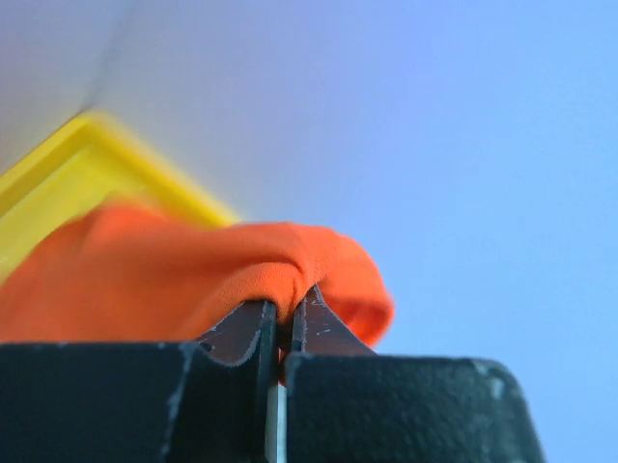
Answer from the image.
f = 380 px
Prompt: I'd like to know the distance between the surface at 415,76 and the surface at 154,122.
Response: 29.9 centimetres

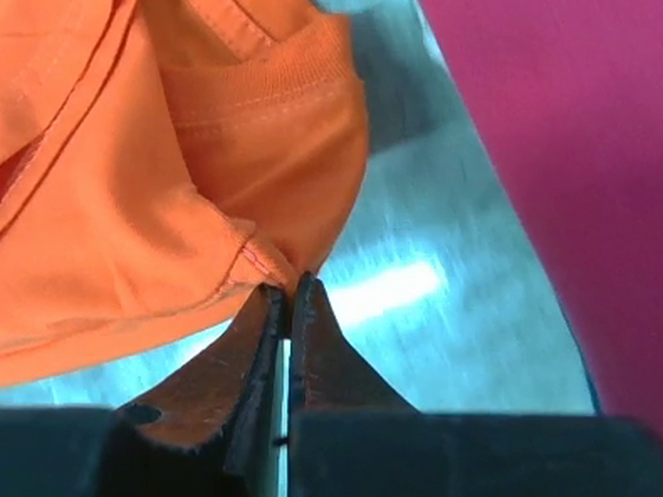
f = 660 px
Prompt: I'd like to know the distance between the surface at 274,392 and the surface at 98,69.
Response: 14.1 centimetres

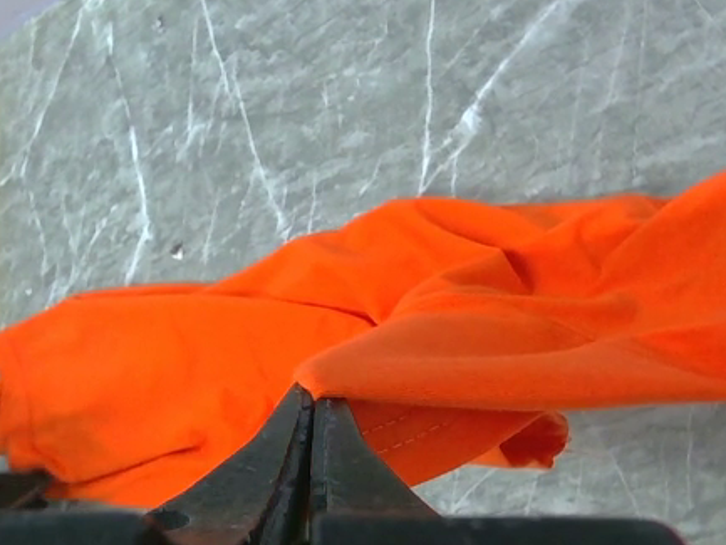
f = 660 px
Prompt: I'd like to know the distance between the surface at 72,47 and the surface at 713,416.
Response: 58.1 centimetres

